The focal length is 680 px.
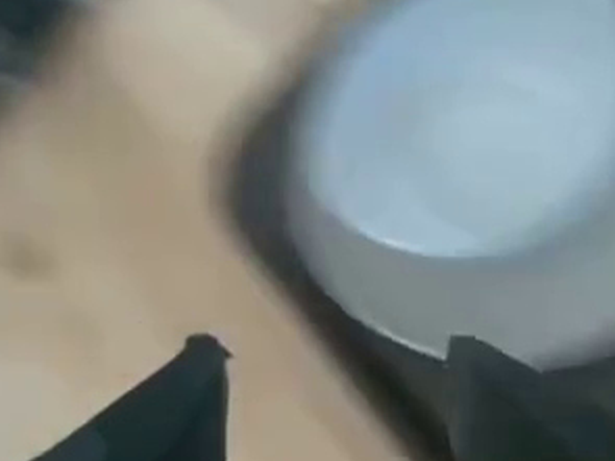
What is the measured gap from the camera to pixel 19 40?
1.975ft

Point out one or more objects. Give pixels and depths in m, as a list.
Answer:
- white bowl (528, 99): 0.362 m

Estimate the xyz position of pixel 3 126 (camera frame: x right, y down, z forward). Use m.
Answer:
(-0.267, -0.091, 0.581)

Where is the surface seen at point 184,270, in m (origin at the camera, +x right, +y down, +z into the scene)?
(-0.083, 0.027, 0.448)

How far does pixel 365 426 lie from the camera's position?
0.36m

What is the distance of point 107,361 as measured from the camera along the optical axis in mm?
455

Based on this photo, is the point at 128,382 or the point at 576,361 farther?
the point at 128,382

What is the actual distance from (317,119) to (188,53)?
0.546 ft

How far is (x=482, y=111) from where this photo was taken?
1.204 feet

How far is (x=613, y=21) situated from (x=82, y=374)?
39.1 centimetres

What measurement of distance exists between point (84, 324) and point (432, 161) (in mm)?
272

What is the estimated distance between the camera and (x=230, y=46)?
19.12 inches

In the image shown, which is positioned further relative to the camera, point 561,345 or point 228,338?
point 228,338

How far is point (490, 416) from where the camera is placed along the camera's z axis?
0.287 ft

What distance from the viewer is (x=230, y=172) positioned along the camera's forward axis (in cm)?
45.5

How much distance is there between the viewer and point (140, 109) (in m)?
0.51

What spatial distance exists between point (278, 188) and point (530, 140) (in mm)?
156

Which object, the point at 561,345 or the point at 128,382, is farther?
the point at 128,382
